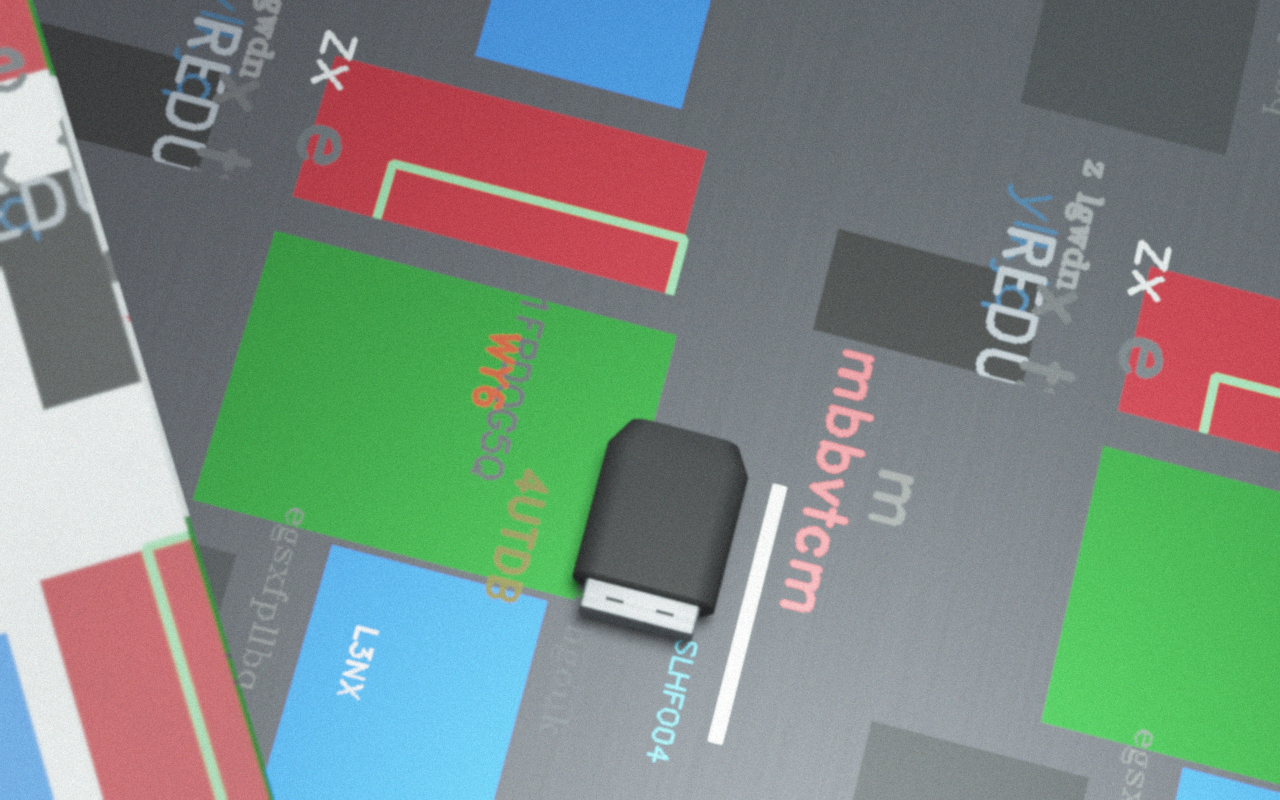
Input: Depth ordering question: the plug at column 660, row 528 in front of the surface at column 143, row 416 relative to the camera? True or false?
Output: False.
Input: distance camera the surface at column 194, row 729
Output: ~0.461 metres.
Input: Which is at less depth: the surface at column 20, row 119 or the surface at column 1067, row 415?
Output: The surface at column 20, row 119.
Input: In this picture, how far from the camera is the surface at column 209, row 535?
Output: ~0.783 metres.
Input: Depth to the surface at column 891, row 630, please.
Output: ~0.785 metres.
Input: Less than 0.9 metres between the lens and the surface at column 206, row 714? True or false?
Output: True.
